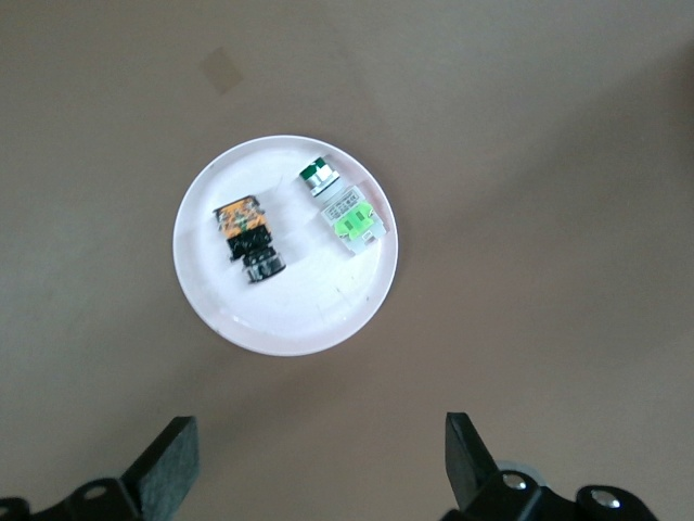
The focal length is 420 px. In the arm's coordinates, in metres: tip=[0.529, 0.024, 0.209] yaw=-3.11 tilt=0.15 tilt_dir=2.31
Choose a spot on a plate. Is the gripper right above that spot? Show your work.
Plate: at (317, 303)
Where the gripper would land: (314, 287)
Gap right in the picture ≈ 0.002 m
Gap up in the picture ≈ -0.015 m
Picture right, in the arm's axes = (cos(yaw), sin(yaw)) = (cos(-3.11), sin(-3.11)) = (-1.000, -0.032)
Picture up, in the arm's axes = (-sin(yaw), cos(yaw)) = (0.032, -1.000)
Move = gap right × picture right + gap up × picture up = 0.002 × (-1.000, -0.032) + (-0.015) × (0.032, -1.000) = (-0.002, 0.015) m
New position = tip + move = (0.529, 0.024) + (-0.002, 0.015) = (0.527, 0.039) m
Length of the move = √((-0.002)² + 0.015²) = 0.015 m
Lined up (within 0.02 m)? 0.015 < 0.02, so yes
